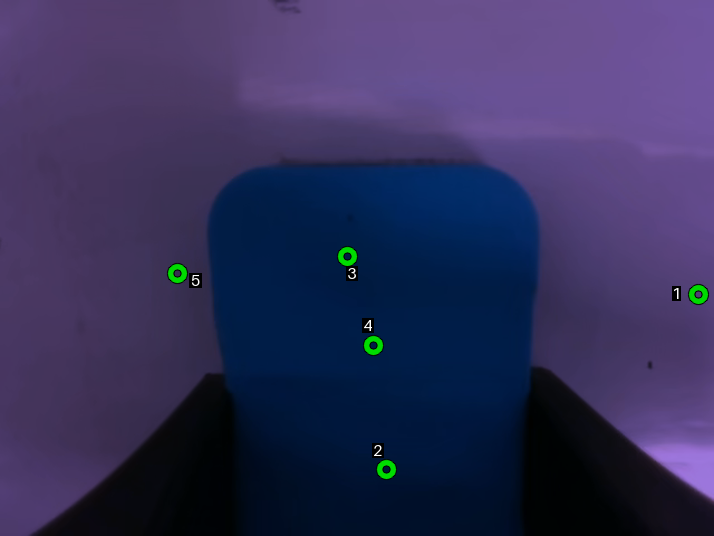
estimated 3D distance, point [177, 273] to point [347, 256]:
3.8 cm
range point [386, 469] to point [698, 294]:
6.7 cm
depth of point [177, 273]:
13.2 cm
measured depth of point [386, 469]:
12.2 cm
